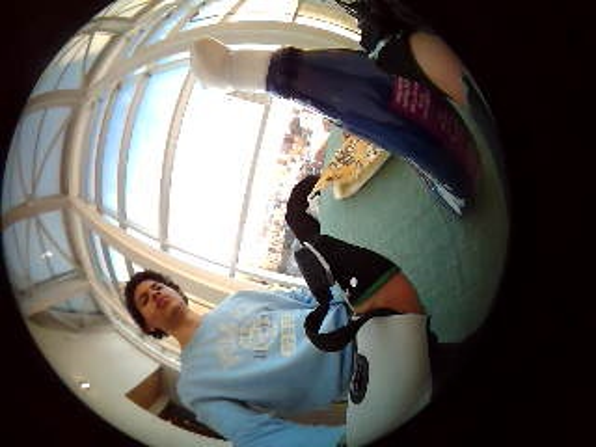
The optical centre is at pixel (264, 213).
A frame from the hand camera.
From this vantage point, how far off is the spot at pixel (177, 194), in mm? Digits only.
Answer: 2104
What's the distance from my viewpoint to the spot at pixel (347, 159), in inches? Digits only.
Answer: 12.2
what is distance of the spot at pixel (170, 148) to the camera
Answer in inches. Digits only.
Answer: 70.5
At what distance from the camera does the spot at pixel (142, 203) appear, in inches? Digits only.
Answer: 86.5
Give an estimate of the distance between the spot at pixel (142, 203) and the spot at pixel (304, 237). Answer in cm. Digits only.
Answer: 289.0
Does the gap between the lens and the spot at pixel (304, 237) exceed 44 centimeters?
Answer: yes
